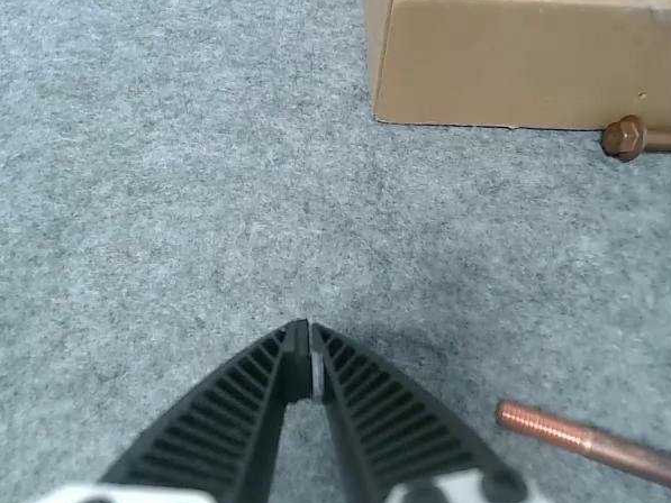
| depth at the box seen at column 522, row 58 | 219 millimetres. |
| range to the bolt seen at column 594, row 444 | 166 millimetres. |
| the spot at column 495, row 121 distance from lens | 242 millimetres. |
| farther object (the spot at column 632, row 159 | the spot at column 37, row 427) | The spot at column 632, row 159. |
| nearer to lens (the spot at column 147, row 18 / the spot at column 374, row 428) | The spot at column 374, row 428. |
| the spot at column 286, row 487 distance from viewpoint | 163 millimetres. |
